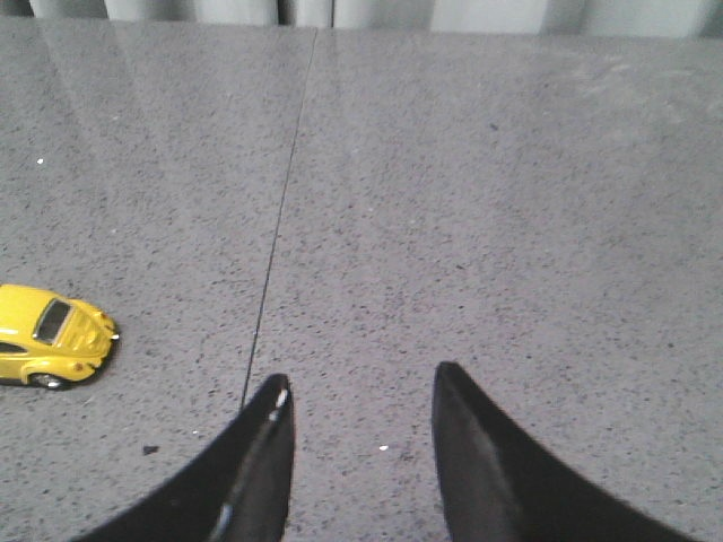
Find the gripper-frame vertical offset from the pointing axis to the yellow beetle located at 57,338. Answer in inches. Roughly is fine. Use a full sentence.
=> The gripper's vertical error to the yellow beetle located at 57,338, expressed in its own frame, is 3 inches down.
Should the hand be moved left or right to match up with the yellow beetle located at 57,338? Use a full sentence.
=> Measured against the claw, the yellow beetle located at 57,338 lies left.
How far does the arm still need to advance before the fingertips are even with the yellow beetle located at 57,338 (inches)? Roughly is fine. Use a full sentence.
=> Projected onto the approach axis, the distance from the fingertips to the yellow beetle located at 57,338 comes to 6 inches.
